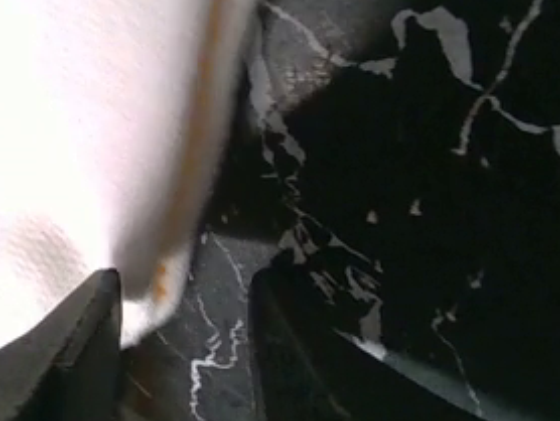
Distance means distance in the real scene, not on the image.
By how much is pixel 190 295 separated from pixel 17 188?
0.04 metres

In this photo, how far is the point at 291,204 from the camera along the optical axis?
0.448 ft

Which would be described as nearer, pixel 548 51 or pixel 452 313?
pixel 548 51

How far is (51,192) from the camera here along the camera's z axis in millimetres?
145

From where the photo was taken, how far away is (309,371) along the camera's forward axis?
9.4cm

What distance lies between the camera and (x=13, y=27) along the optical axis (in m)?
0.13

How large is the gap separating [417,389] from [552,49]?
0.04 m

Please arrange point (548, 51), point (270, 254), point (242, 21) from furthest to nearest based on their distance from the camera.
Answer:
point (270, 254) > point (242, 21) > point (548, 51)

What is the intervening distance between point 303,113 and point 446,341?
4.5 cm

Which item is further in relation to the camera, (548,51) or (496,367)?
(496,367)

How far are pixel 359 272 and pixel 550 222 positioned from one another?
0.117 feet

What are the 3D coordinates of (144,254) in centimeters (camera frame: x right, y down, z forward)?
(-2.6, 0.8, 15.1)

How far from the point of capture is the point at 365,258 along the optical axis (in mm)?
134

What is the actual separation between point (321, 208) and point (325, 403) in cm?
5.3

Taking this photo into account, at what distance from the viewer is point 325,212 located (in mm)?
133

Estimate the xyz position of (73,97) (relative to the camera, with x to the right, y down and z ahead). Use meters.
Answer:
(-0.035, -0.019, 0.131)

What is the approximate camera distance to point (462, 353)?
0.438ft

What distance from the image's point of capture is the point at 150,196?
0.458ft

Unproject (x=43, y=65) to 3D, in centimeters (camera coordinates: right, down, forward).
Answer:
(-4.0, -2.4, 12.9)

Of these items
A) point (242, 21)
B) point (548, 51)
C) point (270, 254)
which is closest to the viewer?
point (548, 51)

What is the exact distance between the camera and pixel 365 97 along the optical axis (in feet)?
0.38

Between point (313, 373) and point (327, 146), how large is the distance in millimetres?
43
